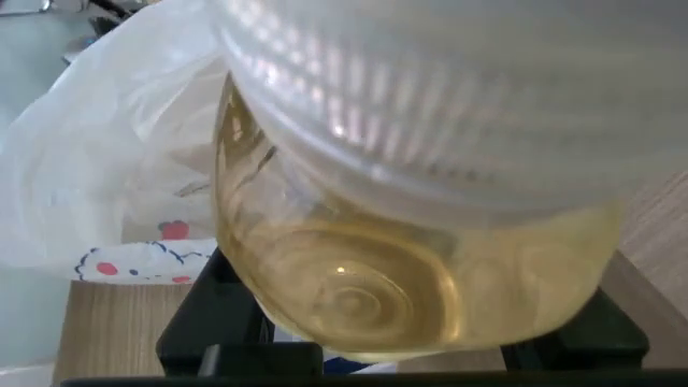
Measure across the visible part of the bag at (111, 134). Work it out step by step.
Real size ≈ 19.0 cm
Edges: (102, 281), (119, 26)
Size in the image = √((119 − 102)² + (281 − 26)²) = 256 px
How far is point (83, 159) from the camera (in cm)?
29.5
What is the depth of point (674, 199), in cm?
24.7
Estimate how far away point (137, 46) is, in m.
0.25
